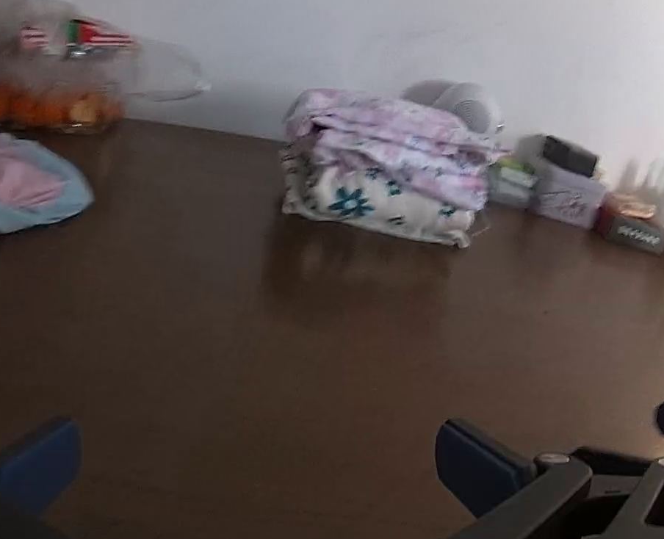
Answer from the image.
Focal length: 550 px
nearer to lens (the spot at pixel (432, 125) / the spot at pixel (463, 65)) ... spot at pixel (432, 125)
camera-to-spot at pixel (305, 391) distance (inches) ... 10.2
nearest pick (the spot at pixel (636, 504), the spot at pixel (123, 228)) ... spot at pixel (636, 504)
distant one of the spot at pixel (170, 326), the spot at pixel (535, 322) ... spot at pixel (535, 322)
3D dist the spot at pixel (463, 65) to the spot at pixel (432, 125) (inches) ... 11.6
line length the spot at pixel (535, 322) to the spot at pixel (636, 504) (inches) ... 12.9
